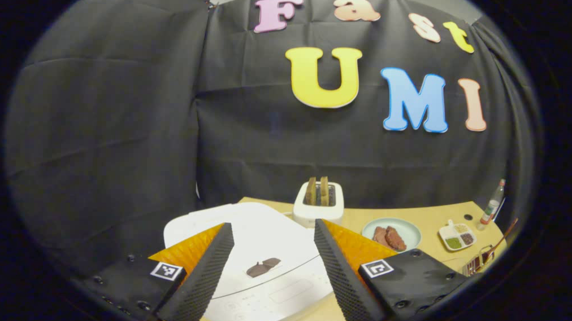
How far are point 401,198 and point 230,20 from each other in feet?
4.870

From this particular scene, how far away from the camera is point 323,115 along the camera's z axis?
29.39 inches

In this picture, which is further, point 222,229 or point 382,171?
point 382,171

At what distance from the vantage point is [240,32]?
0.758 m

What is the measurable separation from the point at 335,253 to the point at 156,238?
1010mm

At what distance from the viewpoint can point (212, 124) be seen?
893mm

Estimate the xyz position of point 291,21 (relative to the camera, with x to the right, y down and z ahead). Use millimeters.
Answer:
(55, -821, 675)

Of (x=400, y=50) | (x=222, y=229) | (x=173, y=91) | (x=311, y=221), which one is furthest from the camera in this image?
(x=173, y=91)

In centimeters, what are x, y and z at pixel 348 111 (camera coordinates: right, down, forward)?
(27.2, -23.3, 71.5)

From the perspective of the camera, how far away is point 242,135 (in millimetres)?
863

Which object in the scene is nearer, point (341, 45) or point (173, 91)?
point (341, 45)

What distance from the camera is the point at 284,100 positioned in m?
0.774

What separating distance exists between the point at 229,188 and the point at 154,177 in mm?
410

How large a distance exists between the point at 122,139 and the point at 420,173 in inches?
51.95

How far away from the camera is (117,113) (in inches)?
18.56

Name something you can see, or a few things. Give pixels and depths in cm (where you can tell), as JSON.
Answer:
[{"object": "dark brown button", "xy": [263, 266]}, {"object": "white toaster", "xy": [319, 204], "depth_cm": 49.2}, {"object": "wooden table", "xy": [432, 214]}, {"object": "bottle", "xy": [491, 204]}]

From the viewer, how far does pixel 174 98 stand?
74.7cm

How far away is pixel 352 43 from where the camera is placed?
0.625 m
